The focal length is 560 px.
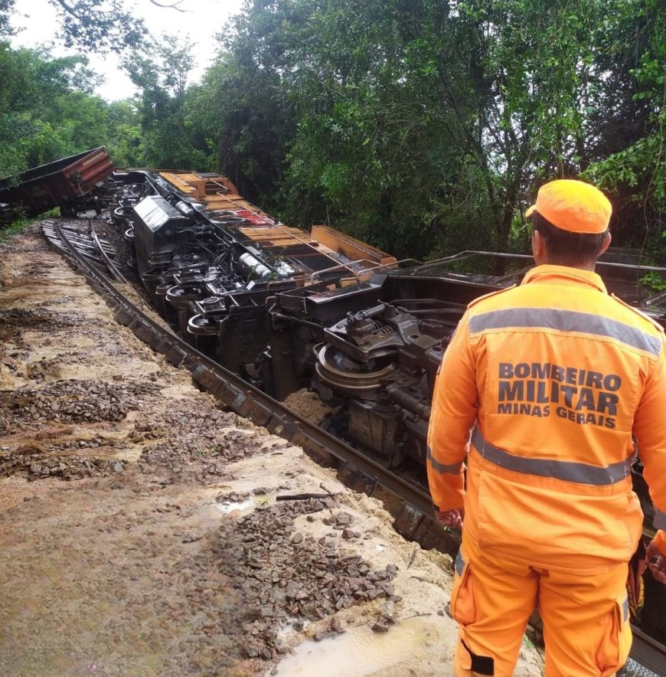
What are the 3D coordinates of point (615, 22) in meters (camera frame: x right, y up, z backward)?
(3.64, 4.07, -7.24)

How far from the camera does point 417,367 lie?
465 cm

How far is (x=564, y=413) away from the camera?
5.21ft

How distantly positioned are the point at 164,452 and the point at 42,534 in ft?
3.69

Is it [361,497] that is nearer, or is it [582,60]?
[361,497]

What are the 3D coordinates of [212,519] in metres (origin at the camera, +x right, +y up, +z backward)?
(-0.68, -1.02, -3.15)

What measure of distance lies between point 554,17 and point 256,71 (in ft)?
41.9

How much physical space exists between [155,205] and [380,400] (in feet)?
31.6

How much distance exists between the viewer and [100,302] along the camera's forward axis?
849cm

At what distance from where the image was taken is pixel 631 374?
60.6 inches

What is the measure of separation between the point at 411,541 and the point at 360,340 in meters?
1.99

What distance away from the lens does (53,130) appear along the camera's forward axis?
25250 mm

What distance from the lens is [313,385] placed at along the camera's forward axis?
5.98m

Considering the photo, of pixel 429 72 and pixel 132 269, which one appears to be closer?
pixel 429 72

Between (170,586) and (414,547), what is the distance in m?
1.28

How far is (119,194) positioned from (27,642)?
57.6 ft

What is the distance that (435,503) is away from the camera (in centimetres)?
201

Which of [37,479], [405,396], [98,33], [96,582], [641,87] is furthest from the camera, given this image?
[641,87]

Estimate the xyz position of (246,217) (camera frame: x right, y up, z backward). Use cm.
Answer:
(-189, 264, -1222)

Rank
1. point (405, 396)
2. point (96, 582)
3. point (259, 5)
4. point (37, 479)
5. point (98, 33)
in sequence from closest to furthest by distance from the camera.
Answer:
point (96, 582) → point (37, 479) → point (405, 396) → point (98, 33) → point (259, 5)

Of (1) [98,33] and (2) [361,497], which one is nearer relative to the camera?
(2) [361,497]

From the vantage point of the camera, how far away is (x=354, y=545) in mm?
2900

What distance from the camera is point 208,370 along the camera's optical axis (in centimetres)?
607
